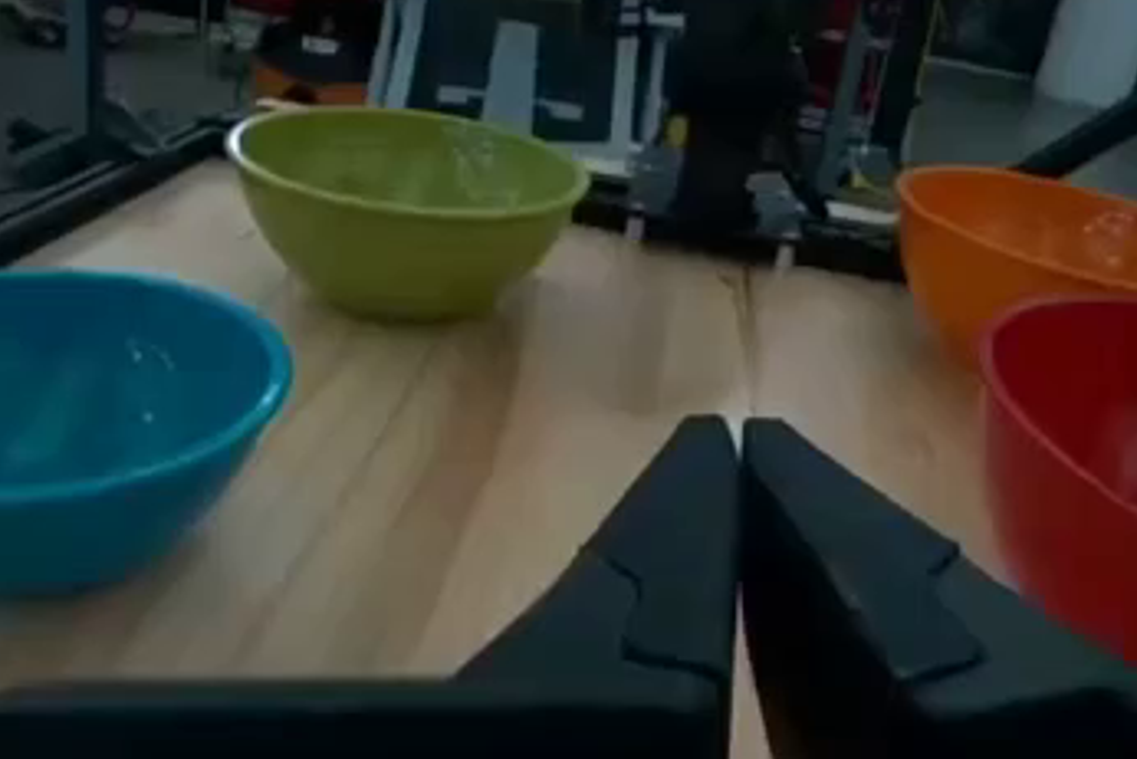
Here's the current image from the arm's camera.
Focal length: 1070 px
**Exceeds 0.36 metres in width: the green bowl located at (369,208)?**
no

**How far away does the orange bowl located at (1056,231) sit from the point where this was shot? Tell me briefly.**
0.702 metres from the camera.

